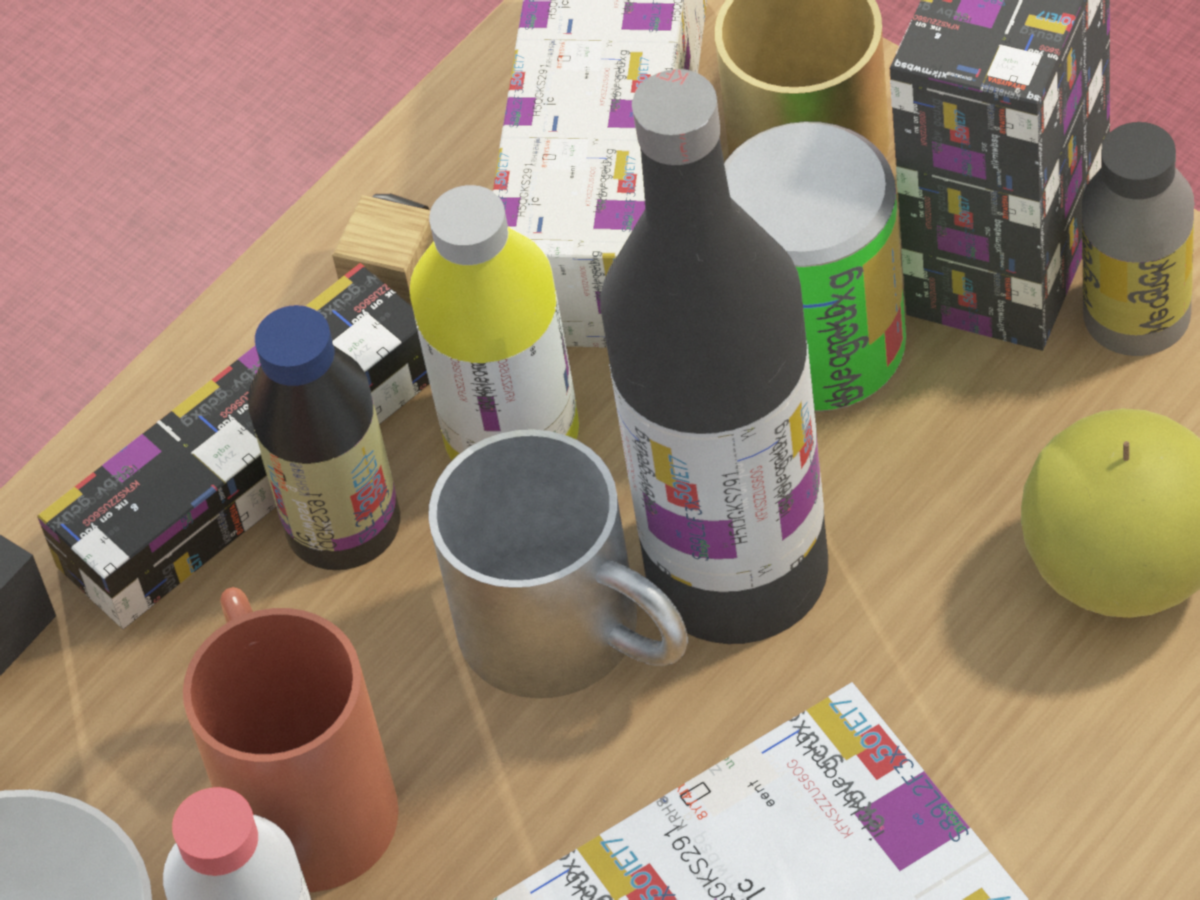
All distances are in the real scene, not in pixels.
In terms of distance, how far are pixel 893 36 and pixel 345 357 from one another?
113.8cm

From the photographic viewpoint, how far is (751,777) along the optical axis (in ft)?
5.350

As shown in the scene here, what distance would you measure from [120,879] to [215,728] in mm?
72

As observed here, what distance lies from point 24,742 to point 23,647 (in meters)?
0.045

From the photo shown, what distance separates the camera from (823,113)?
1.766m

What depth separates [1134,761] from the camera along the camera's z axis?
164.1 centimetres

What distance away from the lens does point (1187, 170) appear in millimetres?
2647

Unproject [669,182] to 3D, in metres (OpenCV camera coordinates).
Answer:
(0.025, -0.096, 1.481)

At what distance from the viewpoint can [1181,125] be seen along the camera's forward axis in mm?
2668

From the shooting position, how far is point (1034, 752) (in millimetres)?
1648

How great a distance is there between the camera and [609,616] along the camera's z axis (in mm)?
1661

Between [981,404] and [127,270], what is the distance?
41.55 inches

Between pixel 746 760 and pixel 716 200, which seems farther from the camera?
pixel 746 760

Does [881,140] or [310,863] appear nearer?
[310,863]

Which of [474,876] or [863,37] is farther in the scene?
[863,37]

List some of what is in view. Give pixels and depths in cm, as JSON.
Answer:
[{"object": "mug", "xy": [535, 532], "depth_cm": 171.5}, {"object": "block", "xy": [384, 242], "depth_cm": 178.4}]

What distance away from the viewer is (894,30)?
8.982 feet

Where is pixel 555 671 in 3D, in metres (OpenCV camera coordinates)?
(-0.018, 0.089, 1.669)
